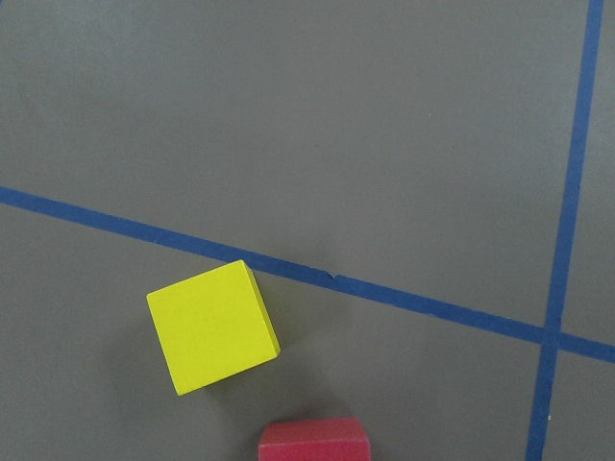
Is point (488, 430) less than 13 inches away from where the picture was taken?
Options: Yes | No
Yes
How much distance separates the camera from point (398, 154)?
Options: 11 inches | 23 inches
11 inches
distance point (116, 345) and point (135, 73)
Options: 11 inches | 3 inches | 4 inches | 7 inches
7 inches
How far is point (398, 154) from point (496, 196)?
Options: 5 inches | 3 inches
3 inches
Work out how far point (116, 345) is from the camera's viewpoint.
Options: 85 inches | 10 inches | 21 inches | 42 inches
10 inches
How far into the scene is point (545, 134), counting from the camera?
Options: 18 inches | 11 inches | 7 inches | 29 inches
11 inches
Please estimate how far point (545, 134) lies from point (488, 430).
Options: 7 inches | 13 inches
7 inches
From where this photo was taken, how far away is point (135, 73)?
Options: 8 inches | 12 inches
12 inches
